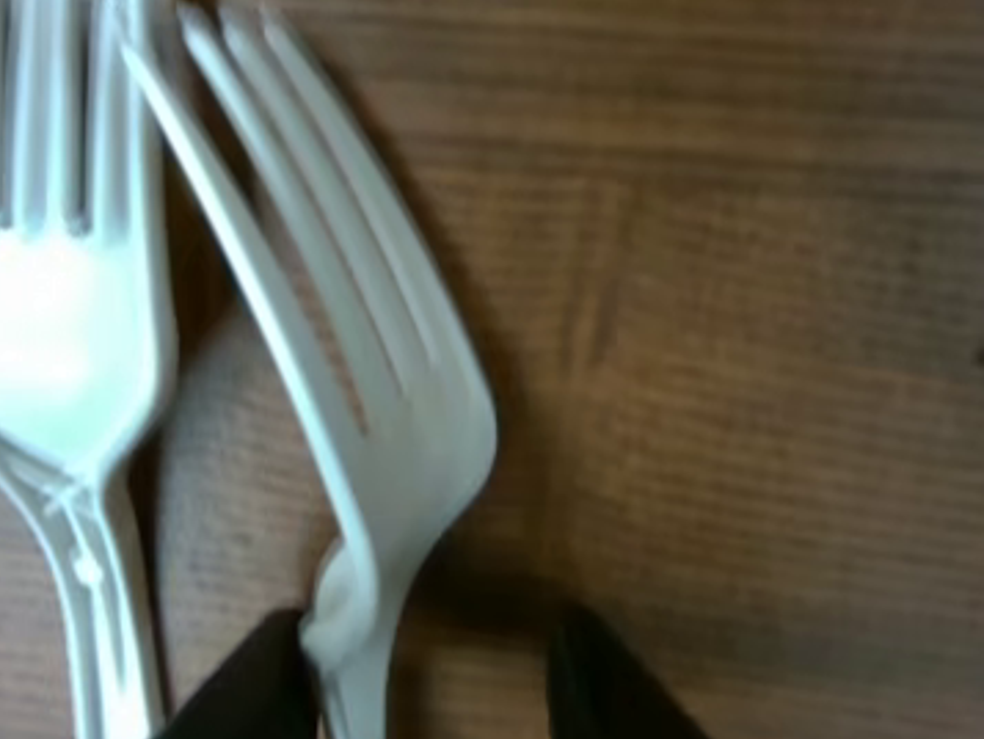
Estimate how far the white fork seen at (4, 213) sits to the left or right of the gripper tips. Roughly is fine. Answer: left by 0.04 m
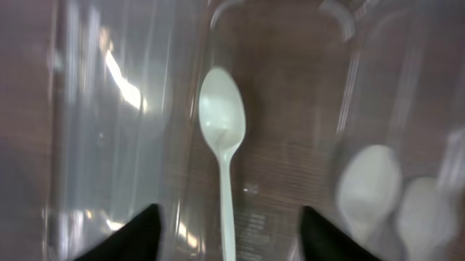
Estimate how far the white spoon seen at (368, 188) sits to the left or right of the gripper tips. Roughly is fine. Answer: right by 0.10 m
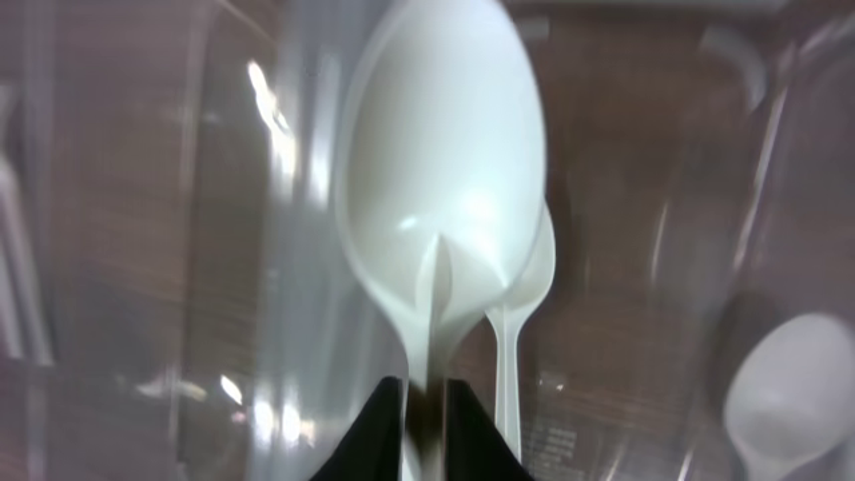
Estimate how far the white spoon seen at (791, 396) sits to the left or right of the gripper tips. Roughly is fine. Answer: right by 0.14 m
